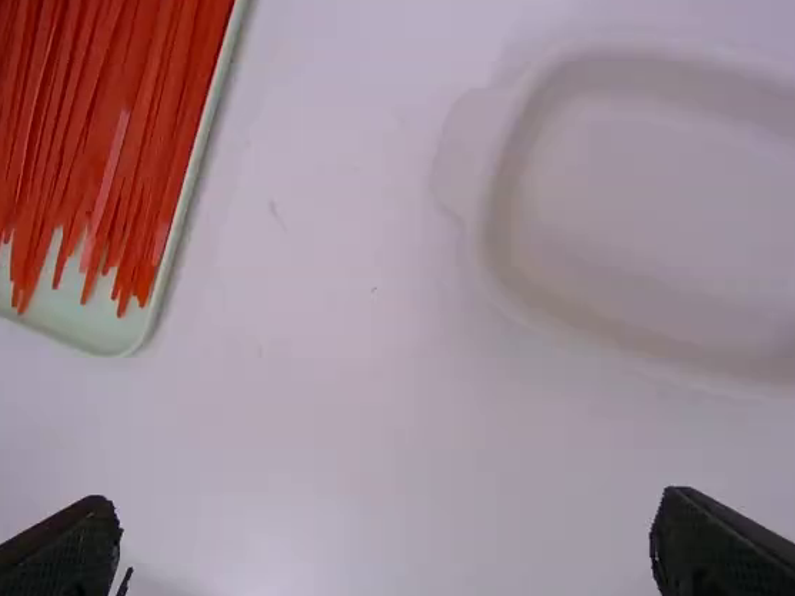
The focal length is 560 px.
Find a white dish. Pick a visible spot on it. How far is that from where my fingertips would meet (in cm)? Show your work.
Where the fingertips would meet: at (388, 523), depth ≈ 9.5 cm
White dish: at (641, 187), depth ≈ 28.8 cm
Forward = object depth - fingertip depth = 28.8 - 9.5 = 19.3 cm
Right of the fingertips ≈ 13.2 cm
Down from the fingertips ≈ -10.3 cm
Total distance = √(forward² + right² + down²) = √(19.3² + 13.2² + (-10.3)²) = 25.6 cm
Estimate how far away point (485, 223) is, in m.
0.272
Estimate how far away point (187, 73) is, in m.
0.319
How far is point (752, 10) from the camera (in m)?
0.273
